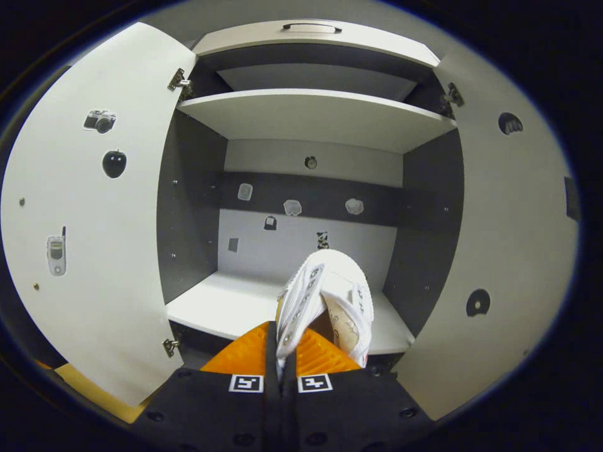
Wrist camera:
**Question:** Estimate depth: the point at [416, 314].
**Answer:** Approximately 31.2 centimeters.

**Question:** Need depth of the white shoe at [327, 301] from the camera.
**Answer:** Around 12.8 centimeters.

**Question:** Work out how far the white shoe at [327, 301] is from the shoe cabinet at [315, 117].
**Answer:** roughly 35.2 centimeters

